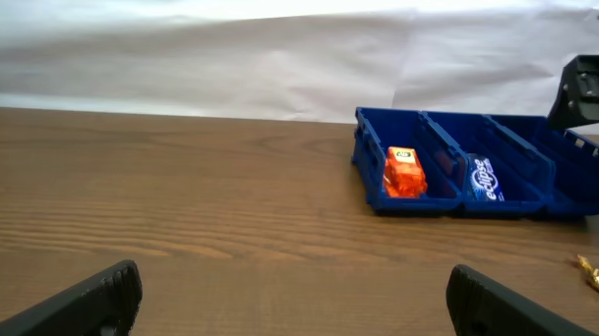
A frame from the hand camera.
Which one is less deep in the scene, point (2, 259) or point (502, 94)?

point (2, 259)

i need the depth for point (542, 286)
Measure in cm.

32

What distance separates point (13, 212) from the camera, in cm?

36

How far does point (94, 10) lie from the point of view of this shot, in cm?

52

I want to know how far point (531, 324) is from the camera. Measure in cm.

7

Need depth of point (358, 197) from the camera. Measure in cm.

44

